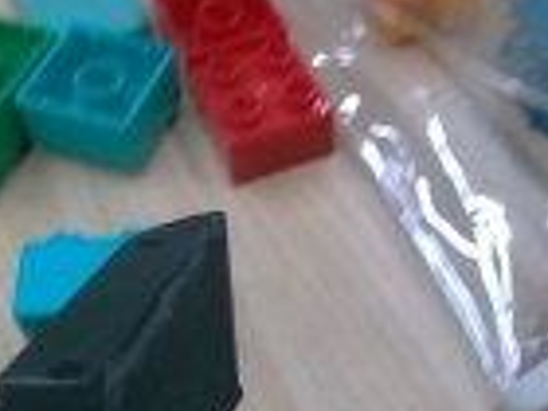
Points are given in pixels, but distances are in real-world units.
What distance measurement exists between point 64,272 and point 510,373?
0.108 metres

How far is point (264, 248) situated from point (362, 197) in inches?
1.25

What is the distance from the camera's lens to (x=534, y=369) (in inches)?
7.88

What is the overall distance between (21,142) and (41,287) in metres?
0.070

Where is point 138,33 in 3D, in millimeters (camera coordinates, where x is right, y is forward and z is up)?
(-39, 268, 52)

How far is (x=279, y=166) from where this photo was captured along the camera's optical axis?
247 mm

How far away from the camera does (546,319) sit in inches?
8.52

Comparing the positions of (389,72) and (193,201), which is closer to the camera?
(193,201)

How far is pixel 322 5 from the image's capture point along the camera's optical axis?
0.291 m

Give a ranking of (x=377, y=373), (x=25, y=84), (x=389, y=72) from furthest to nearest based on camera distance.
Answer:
(x=389, y=72) → (x=25, y=84) → (x=377, y=373)

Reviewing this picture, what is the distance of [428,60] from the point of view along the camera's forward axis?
0.274 metres

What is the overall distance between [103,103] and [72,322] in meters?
0.169

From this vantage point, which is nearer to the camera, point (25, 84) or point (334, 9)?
point (25, 84)

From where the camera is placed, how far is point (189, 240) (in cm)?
9.4

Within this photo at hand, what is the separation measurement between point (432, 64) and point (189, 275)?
0.201 m

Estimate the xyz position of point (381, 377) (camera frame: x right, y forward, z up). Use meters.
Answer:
(0.027, 0.210, -0.043)

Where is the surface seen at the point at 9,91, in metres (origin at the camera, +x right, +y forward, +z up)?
(-0.067, 0.239, 0.030)

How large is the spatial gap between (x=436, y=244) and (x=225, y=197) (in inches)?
2.38

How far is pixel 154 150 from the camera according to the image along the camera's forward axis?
25.6cm

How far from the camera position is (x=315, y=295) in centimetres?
22.5

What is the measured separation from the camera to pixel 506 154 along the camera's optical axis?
0.820 ft

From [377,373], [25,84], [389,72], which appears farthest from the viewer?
[389,72]
